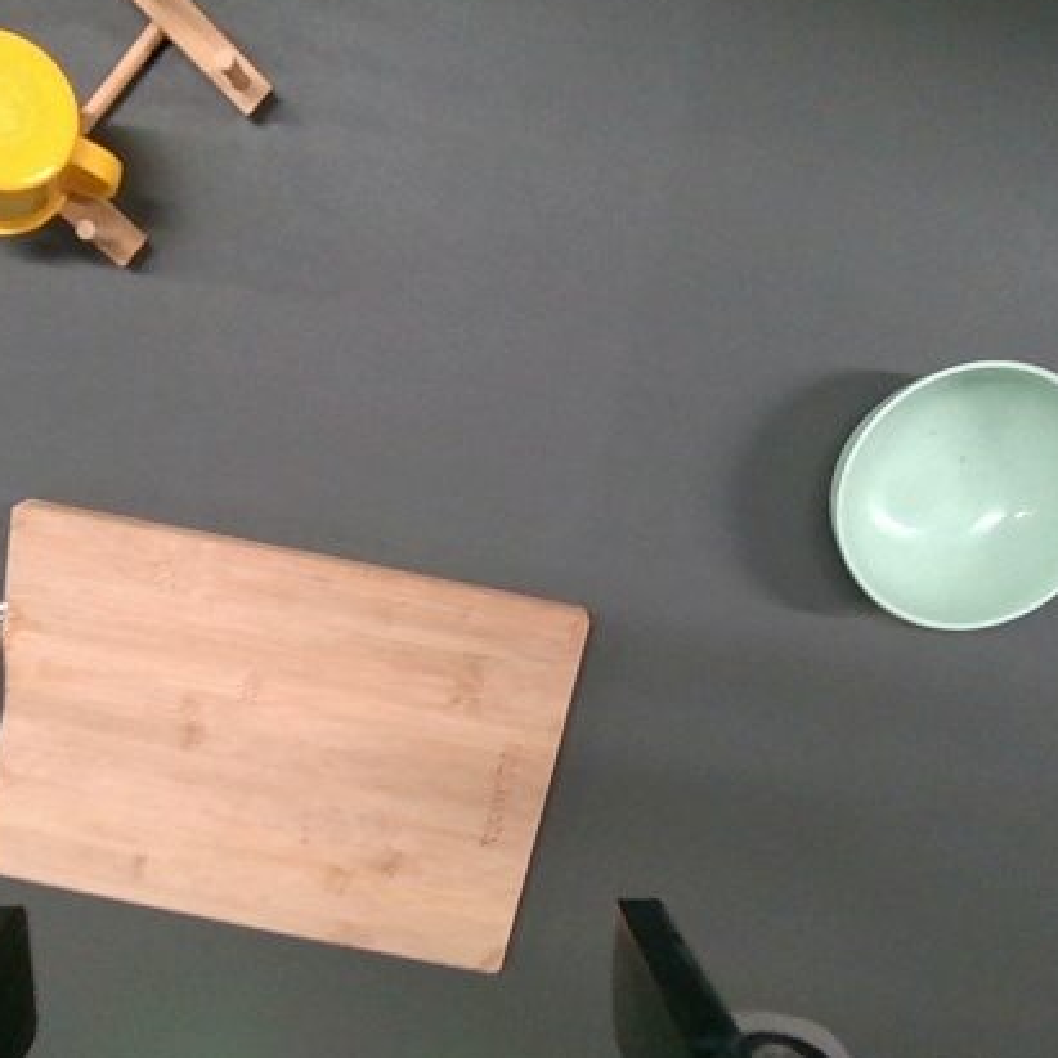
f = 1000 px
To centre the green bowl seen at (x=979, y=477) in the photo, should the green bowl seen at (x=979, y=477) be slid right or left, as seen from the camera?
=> left
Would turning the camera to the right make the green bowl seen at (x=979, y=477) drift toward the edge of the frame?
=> no
